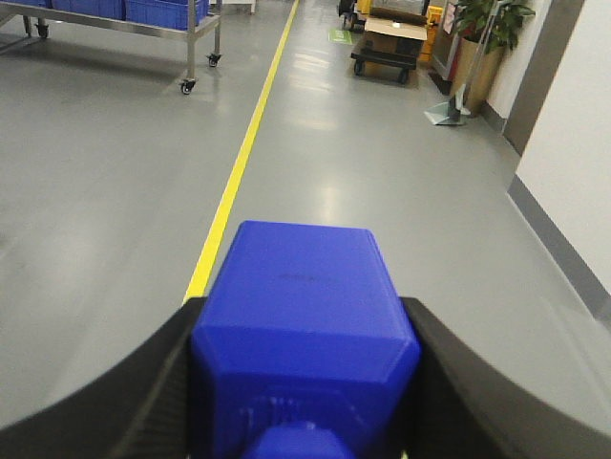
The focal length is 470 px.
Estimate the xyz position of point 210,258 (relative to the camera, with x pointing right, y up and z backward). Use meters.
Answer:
(-0.355, -0.166, -1.771)

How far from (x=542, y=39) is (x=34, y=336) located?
10.263ft

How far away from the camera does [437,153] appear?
2.953 m

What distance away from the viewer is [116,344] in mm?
1372

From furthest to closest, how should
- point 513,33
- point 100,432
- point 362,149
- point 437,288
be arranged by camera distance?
point 513,33, point 362,149, point 437,288, point 100,432

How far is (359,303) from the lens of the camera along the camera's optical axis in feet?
0.351

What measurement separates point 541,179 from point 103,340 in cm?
199.8

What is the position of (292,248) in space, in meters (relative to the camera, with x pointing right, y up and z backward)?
(-0.004, -0.010, -0.134)

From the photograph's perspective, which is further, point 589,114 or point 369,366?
point 589,114

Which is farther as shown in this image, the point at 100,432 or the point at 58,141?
the point at 58,141

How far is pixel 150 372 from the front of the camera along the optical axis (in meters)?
0.084

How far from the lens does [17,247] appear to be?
1.666m

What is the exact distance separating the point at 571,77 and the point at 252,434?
2.459 meters

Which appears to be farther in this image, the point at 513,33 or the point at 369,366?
the point at 513,33

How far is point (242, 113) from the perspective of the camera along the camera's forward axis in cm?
305.1

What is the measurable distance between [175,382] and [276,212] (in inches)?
79.48

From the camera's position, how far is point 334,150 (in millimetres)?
2767

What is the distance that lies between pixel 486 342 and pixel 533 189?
3.467ft

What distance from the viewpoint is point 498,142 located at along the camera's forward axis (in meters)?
3.281

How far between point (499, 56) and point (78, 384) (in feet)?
11.024

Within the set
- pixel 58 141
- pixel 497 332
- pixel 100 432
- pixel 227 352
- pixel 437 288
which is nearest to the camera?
pixel 100 432

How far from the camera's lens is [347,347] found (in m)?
0.094

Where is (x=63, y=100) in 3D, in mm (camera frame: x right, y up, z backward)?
(-1421, 666, -2808)
